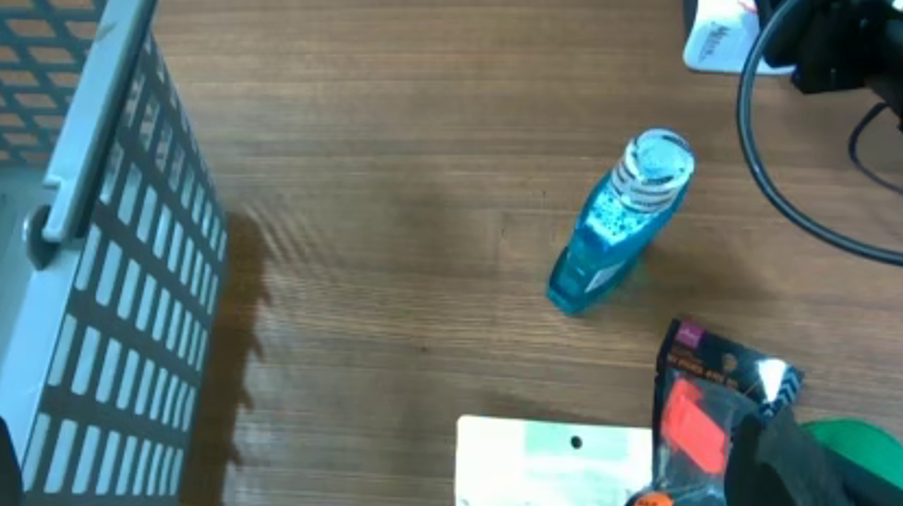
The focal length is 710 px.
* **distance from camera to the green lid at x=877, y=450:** 13.8 inches
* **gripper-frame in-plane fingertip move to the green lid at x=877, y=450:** Right 9.9 inches, down 7.6 inches
